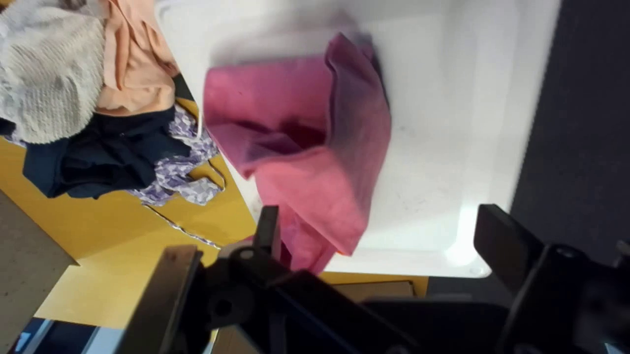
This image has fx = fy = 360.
Figure out the depth difference between point <143, 173> and the closer point <334, 333>
Use millimeters. Answer in JSON.
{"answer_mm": 494}
Now determine: point <177, 23> or point <188, 143>, which is farther from the camera? Answer in JSON.
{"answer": "point <188, 143>"}
I want to know how far point <334, 333> is from point <240, 247>. Use millimeters. Answer in JSON.
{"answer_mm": 51}
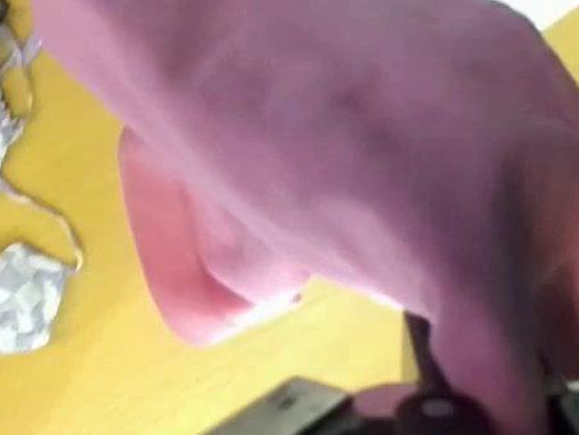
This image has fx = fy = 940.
Figure out the depth difference between point <99, 289> and the closer point <557, 188>
Use millimeters. Answer in JSON.
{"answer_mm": 418}
Now determine: point <528, 406> or point <113, 395>, which is farther from the camera? Answer in JSON.
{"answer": "point <113, 395>"}
I want to know how far point <557, 188> is from point <528, 406>. Use millimeters. Answer in JSON.
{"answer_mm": 37}
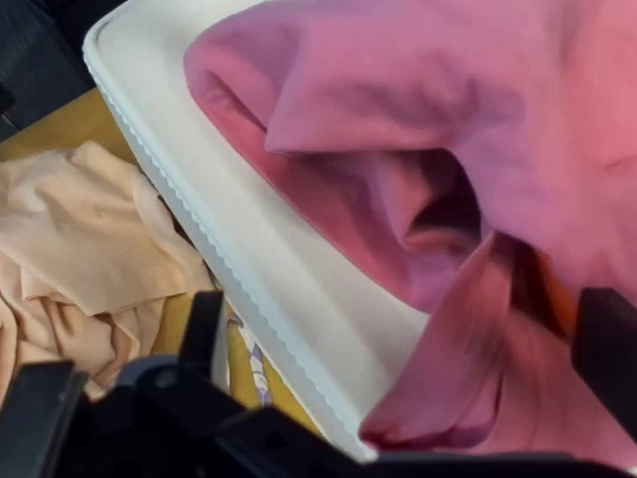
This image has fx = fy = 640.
Now determine: point <202, 151> or point <520, 227>, which is farther from the camera? Answer in JSON.
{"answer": "point <202, 151>"}
I want to know how far point <520, 227> is from point <202, 151>. Use millimeters. Answer in JSON.
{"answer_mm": 141}
